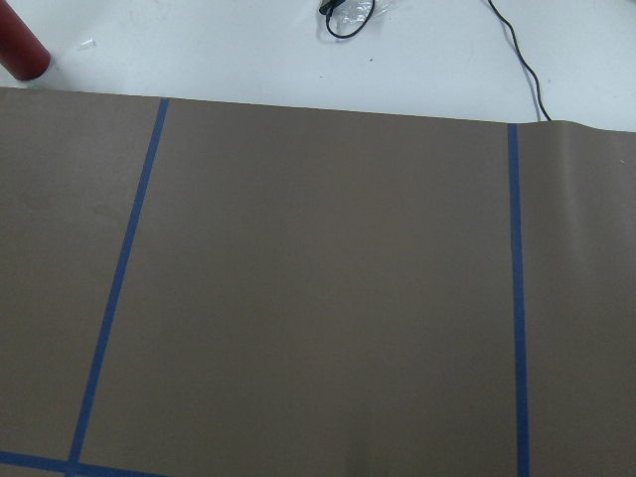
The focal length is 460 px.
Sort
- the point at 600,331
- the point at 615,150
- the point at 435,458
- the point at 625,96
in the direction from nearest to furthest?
the point at 435,458, the point at 600,331, the point at 615,150, the point at 625,96

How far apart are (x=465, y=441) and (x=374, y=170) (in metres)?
0.281

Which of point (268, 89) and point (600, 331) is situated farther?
point (268, 89)

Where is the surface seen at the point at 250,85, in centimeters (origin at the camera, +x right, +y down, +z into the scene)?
(-9.8, -22.6, 67.2)

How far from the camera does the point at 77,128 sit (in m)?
0.540

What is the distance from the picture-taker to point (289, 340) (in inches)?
17.60

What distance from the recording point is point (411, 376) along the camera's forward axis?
1.412ft

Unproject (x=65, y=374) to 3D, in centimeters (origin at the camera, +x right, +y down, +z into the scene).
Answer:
(-24.5, 12.9, 44.6)

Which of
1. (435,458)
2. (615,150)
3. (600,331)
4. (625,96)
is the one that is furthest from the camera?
(625,96)

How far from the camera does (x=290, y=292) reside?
46.2 cm

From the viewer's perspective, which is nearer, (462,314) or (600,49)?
(462,314)

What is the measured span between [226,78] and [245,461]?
20.29 inches

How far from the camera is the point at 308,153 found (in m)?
0.514

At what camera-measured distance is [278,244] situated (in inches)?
18.90

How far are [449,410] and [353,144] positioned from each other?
0.290 m

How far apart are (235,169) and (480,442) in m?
0.364

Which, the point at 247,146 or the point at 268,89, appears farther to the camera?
the point at 268,89

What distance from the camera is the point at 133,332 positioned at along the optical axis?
0.456m

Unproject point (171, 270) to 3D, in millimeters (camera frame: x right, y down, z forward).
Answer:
(-152, 30, 476)

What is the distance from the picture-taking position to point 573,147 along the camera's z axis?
19.66 inches

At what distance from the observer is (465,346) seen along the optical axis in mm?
437

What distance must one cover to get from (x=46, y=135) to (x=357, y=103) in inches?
15.62

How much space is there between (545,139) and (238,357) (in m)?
0.398
